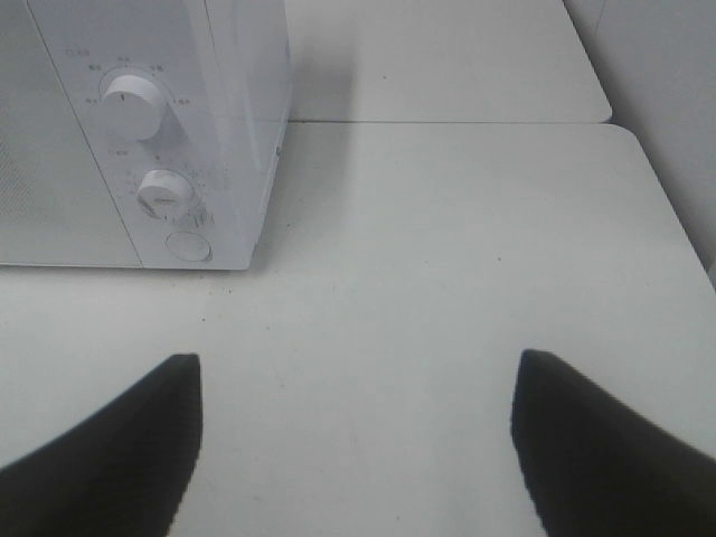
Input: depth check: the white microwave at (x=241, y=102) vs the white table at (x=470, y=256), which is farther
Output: The white table
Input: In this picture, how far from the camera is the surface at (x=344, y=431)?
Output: 40.0 centimetres
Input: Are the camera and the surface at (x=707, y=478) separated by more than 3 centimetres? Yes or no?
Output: Yes
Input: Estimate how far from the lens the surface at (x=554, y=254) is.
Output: 51.5 centimetres
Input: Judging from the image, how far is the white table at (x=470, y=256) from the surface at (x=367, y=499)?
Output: 23.5 centimetres
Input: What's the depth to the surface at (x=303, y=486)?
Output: 37.5 centimetres
